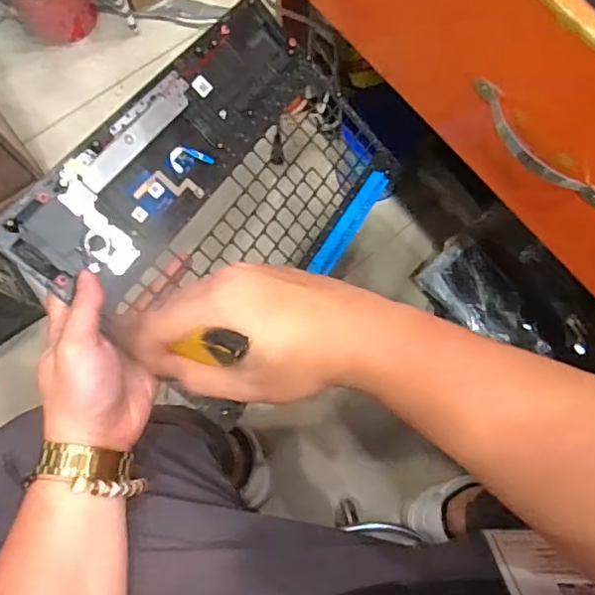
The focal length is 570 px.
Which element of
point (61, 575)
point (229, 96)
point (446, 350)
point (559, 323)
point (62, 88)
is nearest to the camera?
point (446, 350)

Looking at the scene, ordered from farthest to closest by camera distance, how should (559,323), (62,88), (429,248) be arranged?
(62,88) → (429,248) → (559,323)

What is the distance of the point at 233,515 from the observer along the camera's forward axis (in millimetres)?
462

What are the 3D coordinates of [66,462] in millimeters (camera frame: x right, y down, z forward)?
(-160, 114, 409)

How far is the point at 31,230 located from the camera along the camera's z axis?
0.429 m

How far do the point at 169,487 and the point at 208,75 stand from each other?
0.367 metres

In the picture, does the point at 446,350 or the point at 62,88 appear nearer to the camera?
the point at 446,350

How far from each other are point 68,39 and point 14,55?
12.3 cm

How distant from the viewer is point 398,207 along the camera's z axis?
107.9cm

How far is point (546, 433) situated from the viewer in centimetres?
28.5

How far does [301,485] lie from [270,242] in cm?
57.7

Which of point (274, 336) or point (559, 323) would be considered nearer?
point (274, 336)

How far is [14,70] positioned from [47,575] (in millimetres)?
1188

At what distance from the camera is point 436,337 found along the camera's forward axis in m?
0.316

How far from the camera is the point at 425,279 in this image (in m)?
0.942

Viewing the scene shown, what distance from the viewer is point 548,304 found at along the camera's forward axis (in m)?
0.871

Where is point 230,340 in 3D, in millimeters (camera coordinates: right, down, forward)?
(-35, 23, 309)

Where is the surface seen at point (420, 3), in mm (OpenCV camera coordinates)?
(103, -247, 462)

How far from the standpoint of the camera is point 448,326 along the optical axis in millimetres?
323

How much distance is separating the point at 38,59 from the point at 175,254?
0.984m

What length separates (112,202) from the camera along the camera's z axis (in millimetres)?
465

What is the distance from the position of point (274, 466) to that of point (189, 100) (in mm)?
669

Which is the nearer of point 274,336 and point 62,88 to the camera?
point 274,336
